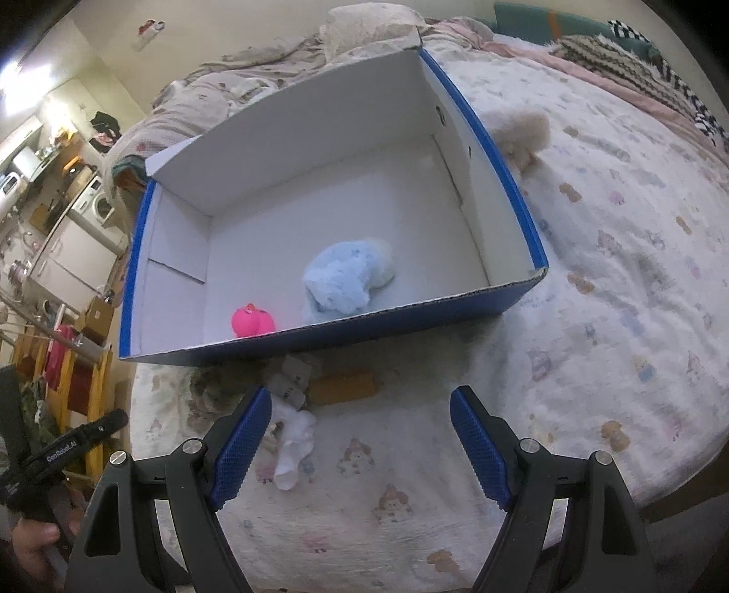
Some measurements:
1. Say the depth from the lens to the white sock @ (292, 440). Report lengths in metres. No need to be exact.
0.20 metres.
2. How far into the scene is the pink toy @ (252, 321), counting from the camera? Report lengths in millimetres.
250 millimetres.
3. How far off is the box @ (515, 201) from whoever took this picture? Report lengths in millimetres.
119 millimetres.
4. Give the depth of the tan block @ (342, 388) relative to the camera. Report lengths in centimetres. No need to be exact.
22 centimetres.
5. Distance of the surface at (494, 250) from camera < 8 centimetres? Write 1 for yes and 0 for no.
0
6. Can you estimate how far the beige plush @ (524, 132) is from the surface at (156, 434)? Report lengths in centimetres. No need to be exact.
56 centimetres.
